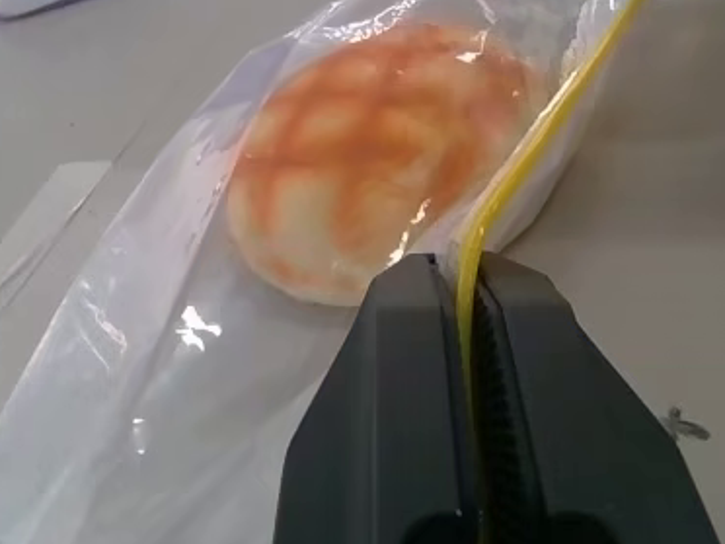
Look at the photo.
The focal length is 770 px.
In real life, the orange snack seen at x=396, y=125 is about 9 centimeters long.
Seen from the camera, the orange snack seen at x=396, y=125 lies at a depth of 19 centimeters.
